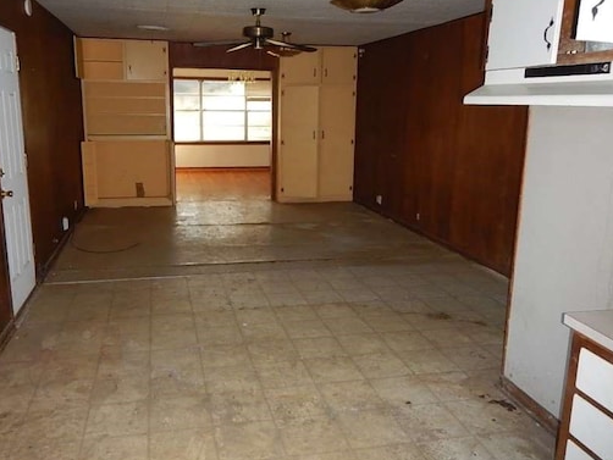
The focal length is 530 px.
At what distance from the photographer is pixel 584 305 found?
7.45 ft

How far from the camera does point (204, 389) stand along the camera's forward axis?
8.88ft

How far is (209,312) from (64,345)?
3.16 ft

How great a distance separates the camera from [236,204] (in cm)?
765

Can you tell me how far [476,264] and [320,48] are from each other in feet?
13.1

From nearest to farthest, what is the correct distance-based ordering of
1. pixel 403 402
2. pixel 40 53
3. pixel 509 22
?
pixel 509 22 → pixel 403 402 → pixel 40 53

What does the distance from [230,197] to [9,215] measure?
16.3 ft

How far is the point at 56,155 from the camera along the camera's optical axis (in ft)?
16.9

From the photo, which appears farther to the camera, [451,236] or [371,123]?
[371,123]

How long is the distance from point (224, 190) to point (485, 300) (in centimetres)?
553

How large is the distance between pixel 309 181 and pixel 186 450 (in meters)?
5.87

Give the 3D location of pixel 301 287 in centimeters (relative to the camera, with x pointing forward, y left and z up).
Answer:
(427, 5, -46)

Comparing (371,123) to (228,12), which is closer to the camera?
(228,12)

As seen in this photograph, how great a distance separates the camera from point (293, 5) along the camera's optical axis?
447 centimetres

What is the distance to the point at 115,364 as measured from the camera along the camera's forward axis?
2933 mm

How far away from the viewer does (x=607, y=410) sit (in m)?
1.48

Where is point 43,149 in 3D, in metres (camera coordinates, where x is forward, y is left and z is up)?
(4.49, 2.28, 0.70)

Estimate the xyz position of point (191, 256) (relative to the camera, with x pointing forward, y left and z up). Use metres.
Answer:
(5.00, 1.09, -0.25)

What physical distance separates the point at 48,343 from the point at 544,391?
2724mm

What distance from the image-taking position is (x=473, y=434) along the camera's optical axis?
95.9 inches

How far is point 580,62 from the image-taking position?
177cm

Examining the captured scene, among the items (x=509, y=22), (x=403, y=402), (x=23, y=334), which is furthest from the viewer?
(x=23, y=334)

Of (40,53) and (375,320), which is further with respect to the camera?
(40,53)
